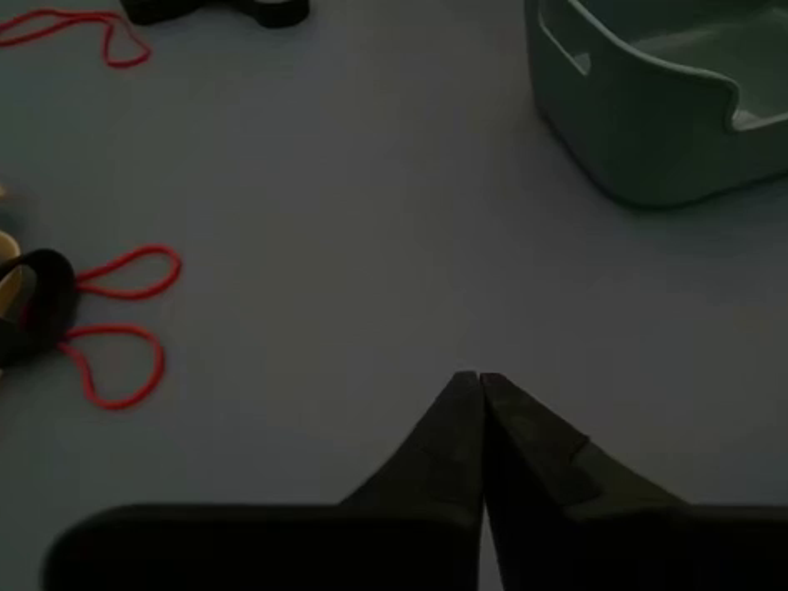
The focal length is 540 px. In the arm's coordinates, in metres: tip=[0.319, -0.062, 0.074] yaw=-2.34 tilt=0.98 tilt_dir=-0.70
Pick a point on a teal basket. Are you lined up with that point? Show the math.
Teal basket: at (702, 94)
Going straight down, the gripper lands at: (489, 507)
Offset right in the image ~ 0.078 m
Offset up in the image ~ 0.113 m
Image right, in the arm's axes = (cos(yaw), sin(yaw)) = (cos(-2.34), sin(-2.34)) = (-0.696, -0.718)
Image up, in the arm's axes = (-sin(yaw), cos(yaw)) = (0.718, -0.696)
Move = offset right * image right + offset up * image up = 0.078 * (-0.696, -0.718) + 0.113 * (0.718, -0.696) = (0.027, -0.135) m
New position = tip + move = (0.319, -0.062) + (0.027, -0.135) = (0.346, -0.197) m
Length of the move = sqrt(0.027**2 + (-0.135)**2) = 0.138 m
Lined up (within 0.02 m)? 0.138 >= 0.02, so no
